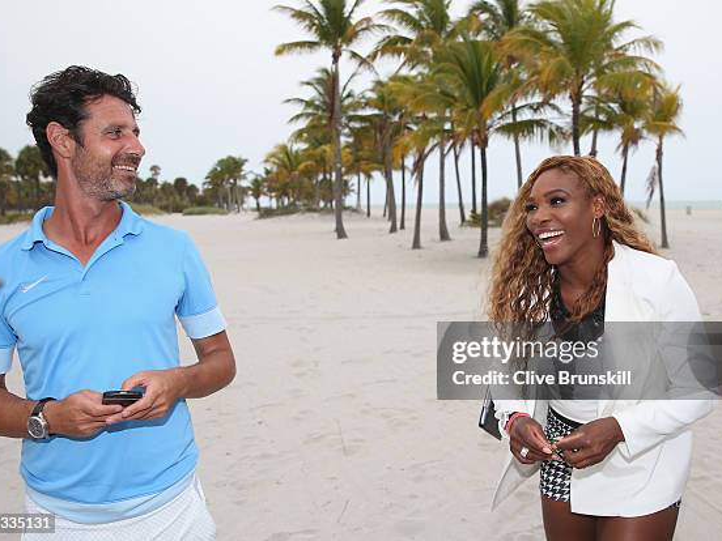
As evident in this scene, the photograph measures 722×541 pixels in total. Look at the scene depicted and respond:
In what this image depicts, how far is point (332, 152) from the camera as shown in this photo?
39.8m

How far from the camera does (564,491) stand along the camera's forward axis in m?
1.91

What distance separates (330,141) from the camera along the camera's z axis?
149 feet

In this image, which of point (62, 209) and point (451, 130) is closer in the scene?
point (62, 209)

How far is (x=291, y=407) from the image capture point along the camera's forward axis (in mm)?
5091

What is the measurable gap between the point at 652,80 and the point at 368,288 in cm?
914

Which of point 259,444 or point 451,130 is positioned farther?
point 451,130

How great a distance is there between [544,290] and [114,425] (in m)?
1.54

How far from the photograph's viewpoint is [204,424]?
477 cm

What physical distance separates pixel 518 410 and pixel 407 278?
35.6 feet

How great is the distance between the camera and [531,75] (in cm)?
1540

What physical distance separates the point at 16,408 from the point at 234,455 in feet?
9.29

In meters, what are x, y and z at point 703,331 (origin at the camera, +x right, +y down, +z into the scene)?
(1.02, 0.18, 1.67)

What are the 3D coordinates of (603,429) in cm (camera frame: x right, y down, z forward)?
(73, 48, 168)

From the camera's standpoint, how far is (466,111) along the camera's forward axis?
15.8m

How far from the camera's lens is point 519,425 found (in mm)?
1840

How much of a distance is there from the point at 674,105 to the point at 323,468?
1987cm

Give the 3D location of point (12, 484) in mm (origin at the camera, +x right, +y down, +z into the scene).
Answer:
(-2347, 1441, 3788)

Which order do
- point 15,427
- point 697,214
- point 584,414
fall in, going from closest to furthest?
point 15,427
point 584,414
point 697,214

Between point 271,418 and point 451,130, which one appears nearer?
point 271,418

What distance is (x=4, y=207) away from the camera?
63.6m

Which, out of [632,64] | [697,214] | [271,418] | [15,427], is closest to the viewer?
[15,427]

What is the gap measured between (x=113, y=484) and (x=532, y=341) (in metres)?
1.44
